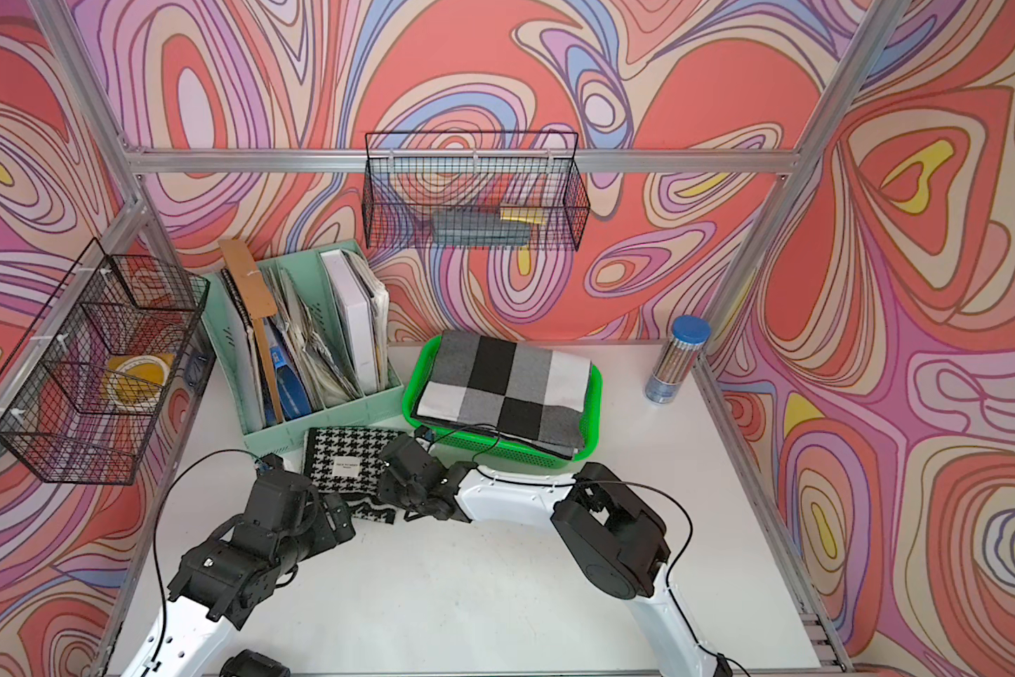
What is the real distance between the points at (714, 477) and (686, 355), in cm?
24.6
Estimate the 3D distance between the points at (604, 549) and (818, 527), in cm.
60.9
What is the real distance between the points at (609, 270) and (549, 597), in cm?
68.5
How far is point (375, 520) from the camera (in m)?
0.928
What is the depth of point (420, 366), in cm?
105.6
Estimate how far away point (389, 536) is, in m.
0.928
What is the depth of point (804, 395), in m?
0.924
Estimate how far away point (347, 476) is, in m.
0.955
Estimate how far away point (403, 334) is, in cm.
124.7
